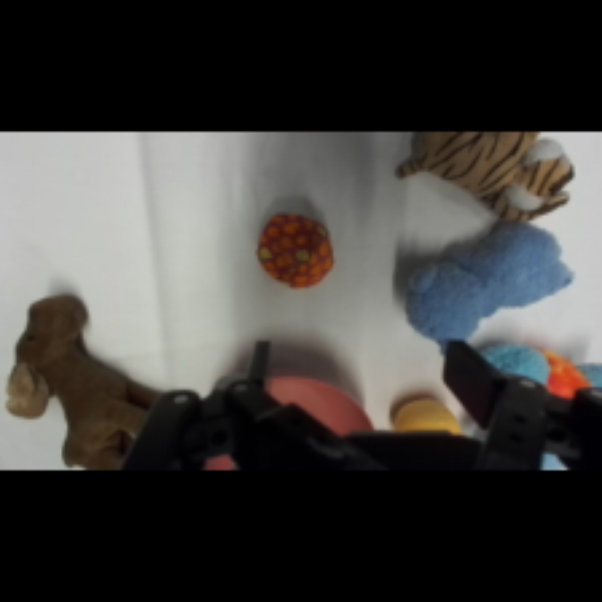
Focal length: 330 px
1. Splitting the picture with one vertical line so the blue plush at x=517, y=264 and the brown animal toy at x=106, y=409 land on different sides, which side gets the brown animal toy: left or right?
left
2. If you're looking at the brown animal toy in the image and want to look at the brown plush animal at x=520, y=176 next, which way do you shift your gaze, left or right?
right
